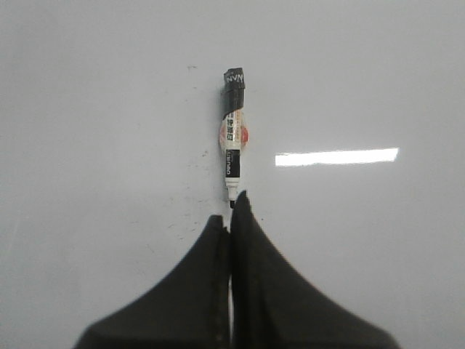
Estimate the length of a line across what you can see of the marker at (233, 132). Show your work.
Physical span ≈ 12.9 cm
Edges: (229, 200), (238, 68)
Span in the image = sqrt((238 - 229)^2 + (200 - 68)^2) = 132 px
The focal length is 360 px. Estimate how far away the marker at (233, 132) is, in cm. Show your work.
Distance from the camera = focal length * physical span / span in the image = 360 * 12.9 / 132 = 35.2 cm
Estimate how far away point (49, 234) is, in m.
0.376
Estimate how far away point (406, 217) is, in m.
0.359
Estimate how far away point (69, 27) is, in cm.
38.6
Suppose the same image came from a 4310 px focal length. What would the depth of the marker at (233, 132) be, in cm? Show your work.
Distance from the camera = focal length * physical span / span in the image = 4310 * 12.9 / 132 = 421.2 cm
